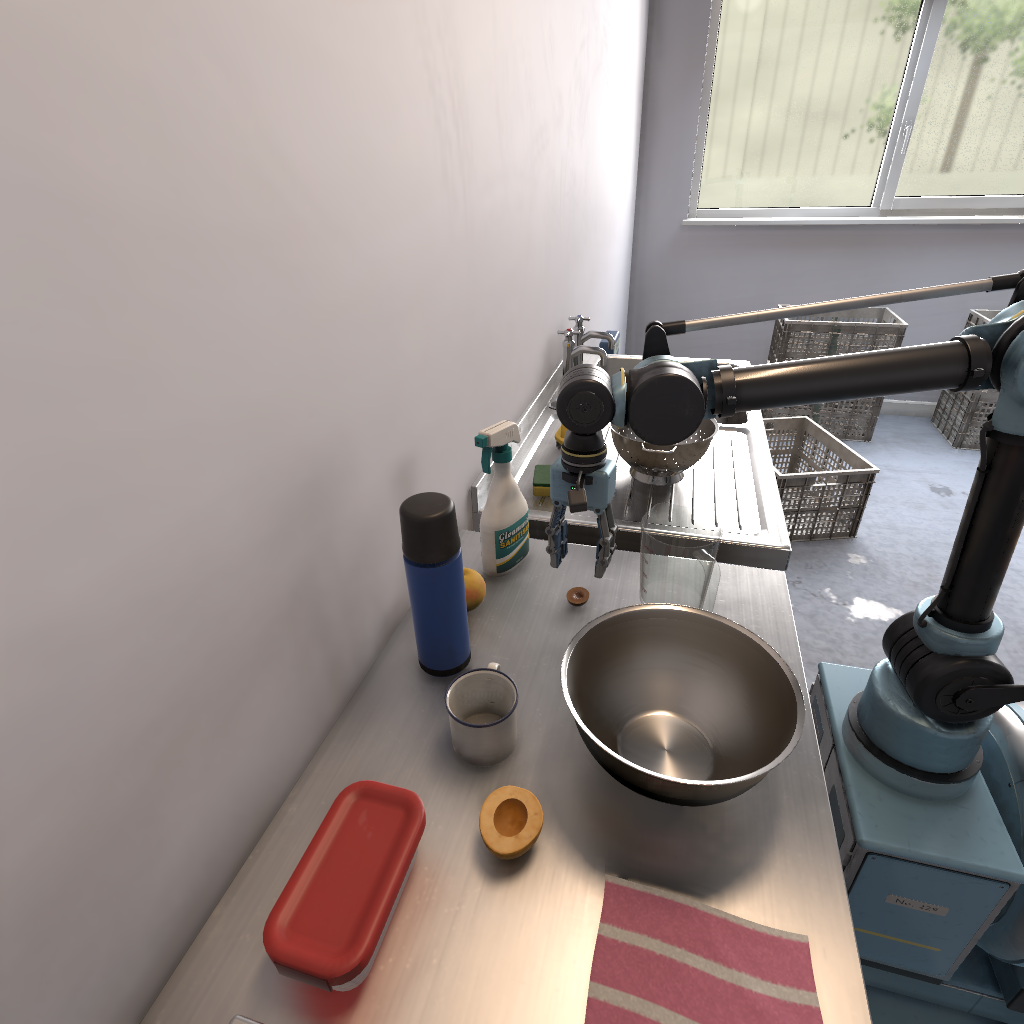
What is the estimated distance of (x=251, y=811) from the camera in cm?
62.3

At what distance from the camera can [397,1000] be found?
510mm

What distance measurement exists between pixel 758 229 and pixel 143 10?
3903 millimetres

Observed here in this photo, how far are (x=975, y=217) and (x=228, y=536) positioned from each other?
429.2cm

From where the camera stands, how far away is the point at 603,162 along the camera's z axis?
234.2cm

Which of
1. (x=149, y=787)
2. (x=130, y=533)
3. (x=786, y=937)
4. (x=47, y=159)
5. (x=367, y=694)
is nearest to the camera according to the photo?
(x=47, y=159)

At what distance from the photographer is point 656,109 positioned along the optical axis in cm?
343.2

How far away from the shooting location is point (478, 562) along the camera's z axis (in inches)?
41.97

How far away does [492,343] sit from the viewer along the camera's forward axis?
4.047 ft

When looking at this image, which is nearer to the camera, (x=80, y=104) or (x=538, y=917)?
(x=80, y=104)

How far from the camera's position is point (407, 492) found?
91.0 cm

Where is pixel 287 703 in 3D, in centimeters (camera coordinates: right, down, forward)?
(-25.5, 21.7, 66.4)

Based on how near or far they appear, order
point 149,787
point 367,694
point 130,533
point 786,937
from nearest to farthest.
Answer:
point 130,533 < point 149,787 < point 786,937 < point 367,694

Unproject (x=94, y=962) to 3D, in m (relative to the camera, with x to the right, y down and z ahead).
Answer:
(-0.324, 0.350, 0.454)

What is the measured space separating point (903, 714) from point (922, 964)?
0.480m

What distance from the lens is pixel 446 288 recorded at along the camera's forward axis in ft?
3.167

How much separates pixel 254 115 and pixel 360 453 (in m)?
0.367

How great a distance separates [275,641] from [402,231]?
0.558 m

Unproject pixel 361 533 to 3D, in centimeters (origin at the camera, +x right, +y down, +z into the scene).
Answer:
(-20.2, 2.9, 78.4)

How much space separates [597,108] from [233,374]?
2110 mm

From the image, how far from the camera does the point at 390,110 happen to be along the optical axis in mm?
732

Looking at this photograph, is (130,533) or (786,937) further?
(786,937)

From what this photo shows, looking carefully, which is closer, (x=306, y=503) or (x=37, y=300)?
(x=37, y=300)
